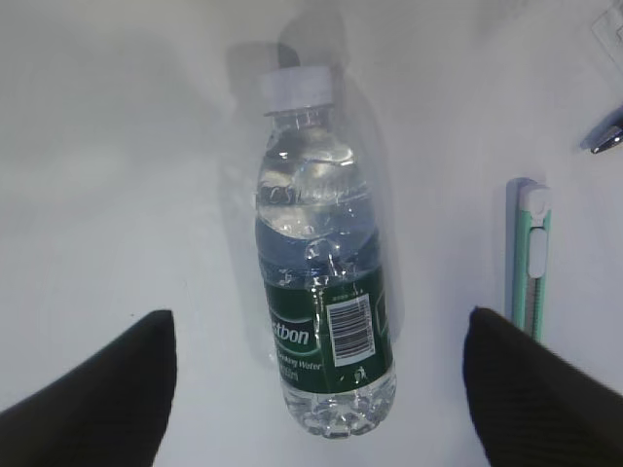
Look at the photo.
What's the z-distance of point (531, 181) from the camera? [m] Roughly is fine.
Looks like 0.26 metres.
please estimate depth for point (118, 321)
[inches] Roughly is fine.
It's about 11 inches away.
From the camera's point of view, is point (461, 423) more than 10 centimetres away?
yes
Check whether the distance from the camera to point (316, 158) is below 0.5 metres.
yes
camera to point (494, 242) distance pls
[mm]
About 268 millimetres.
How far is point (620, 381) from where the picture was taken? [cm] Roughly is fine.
Close to 30 centimetres.
